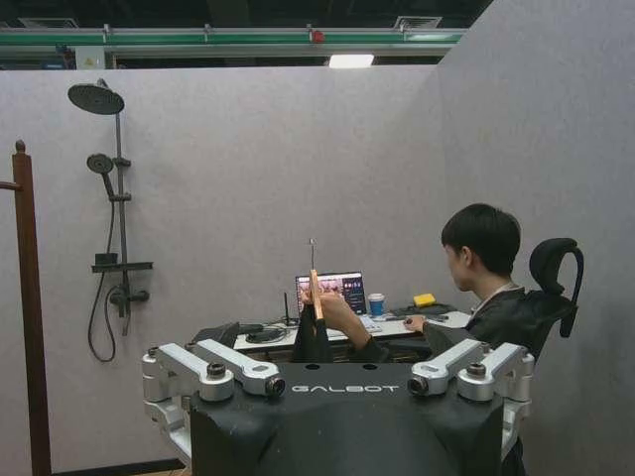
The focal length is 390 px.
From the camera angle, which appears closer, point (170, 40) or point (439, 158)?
point (439, 158)

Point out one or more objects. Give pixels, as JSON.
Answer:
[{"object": "light wooden hanger", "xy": [315, 294]}]

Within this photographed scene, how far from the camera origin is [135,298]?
2017 millimetres

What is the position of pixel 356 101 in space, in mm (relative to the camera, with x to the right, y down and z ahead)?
(249, -797, 2229)

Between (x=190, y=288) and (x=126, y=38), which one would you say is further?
(x=126, y=38)

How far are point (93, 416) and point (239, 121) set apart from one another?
5.765 ft

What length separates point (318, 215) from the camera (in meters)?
2.184

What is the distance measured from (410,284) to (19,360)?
2121 mm

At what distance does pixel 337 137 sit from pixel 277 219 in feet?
1.915

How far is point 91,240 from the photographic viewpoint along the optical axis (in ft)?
6.707

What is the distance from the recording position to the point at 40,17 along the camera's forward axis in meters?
3.836

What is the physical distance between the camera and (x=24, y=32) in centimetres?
354.4

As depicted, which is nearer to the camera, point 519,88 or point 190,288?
point 519,88

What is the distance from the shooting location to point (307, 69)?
7.224 feet

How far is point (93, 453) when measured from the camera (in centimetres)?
201.1

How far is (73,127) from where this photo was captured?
6.735 feet

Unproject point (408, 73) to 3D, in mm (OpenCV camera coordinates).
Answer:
(554, -972, 2258)

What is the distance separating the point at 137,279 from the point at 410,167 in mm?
1641
